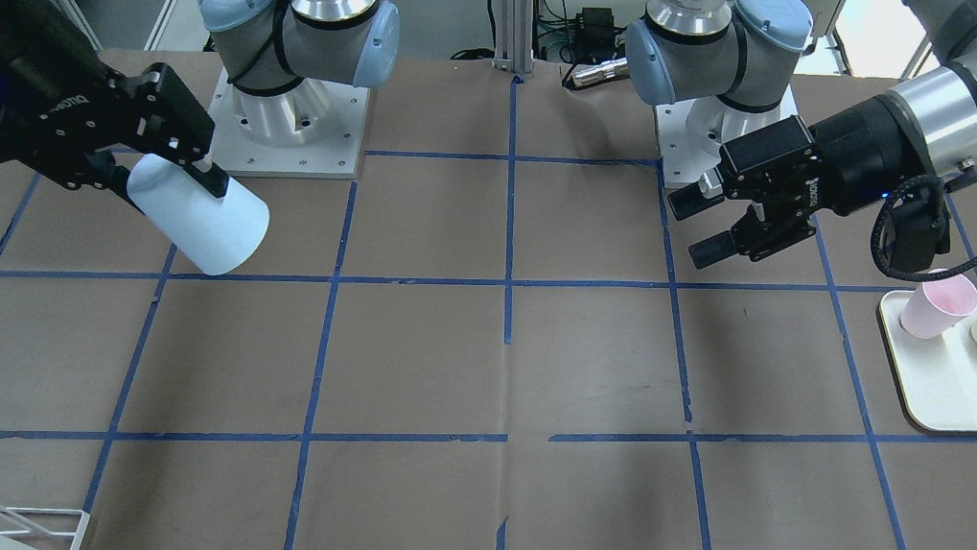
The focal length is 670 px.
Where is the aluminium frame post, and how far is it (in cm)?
(514, 7), 109.1 cm
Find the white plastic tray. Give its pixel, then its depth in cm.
(949, 384), 91.7 cm
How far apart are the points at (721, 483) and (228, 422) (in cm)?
62.5
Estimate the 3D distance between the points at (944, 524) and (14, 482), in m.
1.13
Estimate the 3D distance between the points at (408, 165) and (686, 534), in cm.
70.5
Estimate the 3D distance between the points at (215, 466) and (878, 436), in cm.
84.3
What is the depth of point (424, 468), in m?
0.83
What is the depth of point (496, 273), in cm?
98.4
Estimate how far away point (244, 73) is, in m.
0.96
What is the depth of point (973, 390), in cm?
91.2
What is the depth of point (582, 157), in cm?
109.9
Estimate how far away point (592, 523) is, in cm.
80.2
